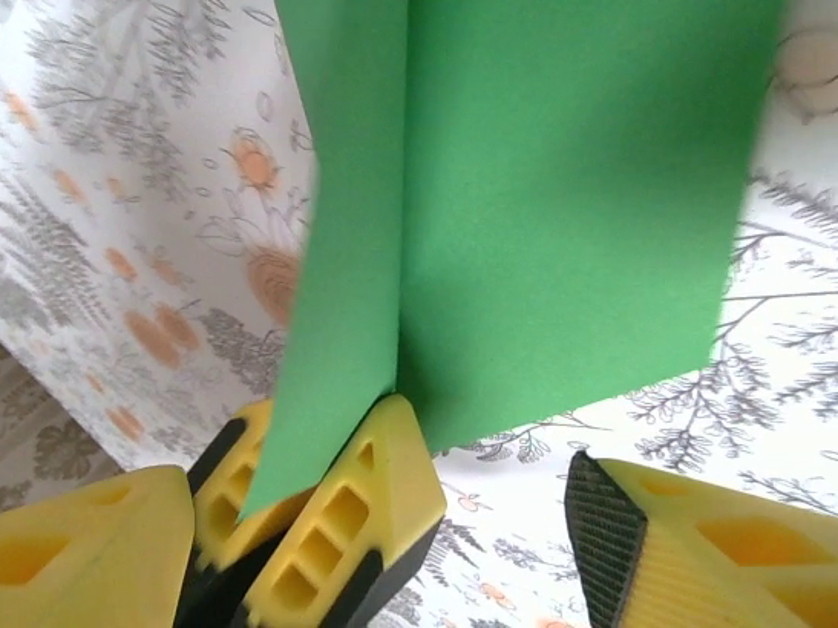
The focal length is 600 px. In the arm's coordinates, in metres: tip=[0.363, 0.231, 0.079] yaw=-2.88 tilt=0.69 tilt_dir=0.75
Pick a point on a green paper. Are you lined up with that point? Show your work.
Green paper: pixel (592, 31)
Going straight down, the gripper lands at: (545, 270)
Error right in the image ~ -0.003 m
Error up in the image ~ 0.051 m
Image right, in the arm's axes = (cos(yaw), sin(yaw)) = (cos(-2.88), sin(-2.88)) = (-0.966, -0.259)
Image up, in the arm's axes = (-sin(yaw), cos(yaw)) = (0.259, -0.966)
Move = error right * image right + error up * image up = -0.003 * (-0.966, -0.259) + 0.051 * (0.259, -0.966) = (0.016, -0.048) m
Goal = tip + move = (0.363, 0.231) + (0.016, -0.048) = (0.379, 0.183) m
Length of the move = sqrt(0.016**2 + (-0.048)**2) = 0.051 m
Lined up (within 0.02 m)? 0.051 >= 0.02, so no
